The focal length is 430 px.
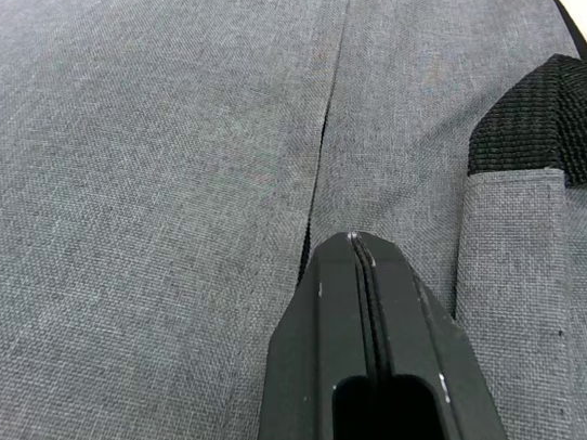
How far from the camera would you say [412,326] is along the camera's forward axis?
0.06m

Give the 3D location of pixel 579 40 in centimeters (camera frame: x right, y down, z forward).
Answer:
(9.7, -6.0, 13.5)

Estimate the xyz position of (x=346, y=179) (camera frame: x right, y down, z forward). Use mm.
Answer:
(14, -11, 111)

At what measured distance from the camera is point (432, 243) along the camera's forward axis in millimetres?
99

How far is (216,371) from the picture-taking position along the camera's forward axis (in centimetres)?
8.2

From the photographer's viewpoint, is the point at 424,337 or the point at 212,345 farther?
the point at 212,345

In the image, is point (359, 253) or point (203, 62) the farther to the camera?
point (203, 62)

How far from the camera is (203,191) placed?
10.7cm

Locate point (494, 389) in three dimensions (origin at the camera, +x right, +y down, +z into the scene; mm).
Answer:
(36, 30, 75)

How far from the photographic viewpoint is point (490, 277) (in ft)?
0.28

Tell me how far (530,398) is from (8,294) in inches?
4.14

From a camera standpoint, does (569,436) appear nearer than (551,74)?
Yes

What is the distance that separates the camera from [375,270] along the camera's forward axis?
0.237ft

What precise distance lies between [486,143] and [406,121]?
24 mm

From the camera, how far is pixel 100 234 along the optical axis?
0.329 feet

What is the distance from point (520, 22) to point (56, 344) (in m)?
0.17

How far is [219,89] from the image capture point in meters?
0.13

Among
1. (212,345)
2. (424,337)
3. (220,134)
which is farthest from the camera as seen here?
(220,134)

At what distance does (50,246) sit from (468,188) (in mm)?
99

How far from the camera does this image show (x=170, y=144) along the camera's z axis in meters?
0.12

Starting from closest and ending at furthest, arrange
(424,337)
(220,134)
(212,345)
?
(424,337) → (212,345) → (220,134)

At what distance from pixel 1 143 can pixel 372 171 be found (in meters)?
0.10
